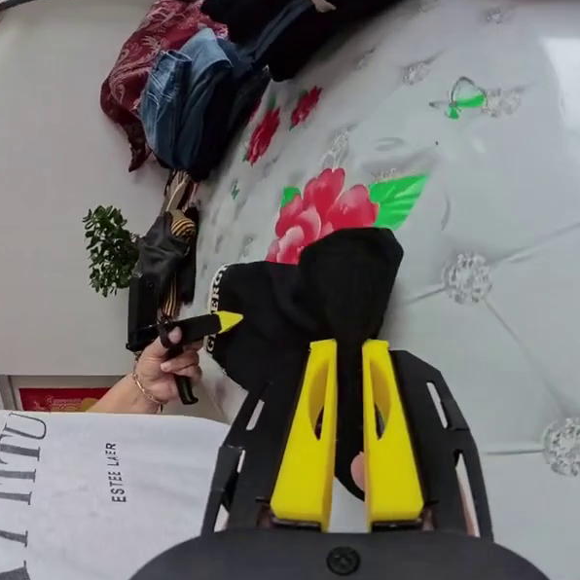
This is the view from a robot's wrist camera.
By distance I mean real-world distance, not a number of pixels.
Prompt: What's the distance between the spot at x=221, y=261 and the spot at x=503, y=506? Reply in plain English.
Response: The real-world distance between the spot at x=221, y=261 and the spot at x=503, y=506 is approximately 62.3 cm.

Prompt: Can you tell if the spot at x=221, y=261 is more than 40 cm away from the camera?
Response: Yes.

Prompt: Is it the spot at x=319, y=174 or the spot at x=201, y=195 that's closer to the camera? Reply in plain English.
Response: Of the spot at x=319, y=174 and the spot at x=201, y=195, the shallower in depth is the spot at x=319, y=174.

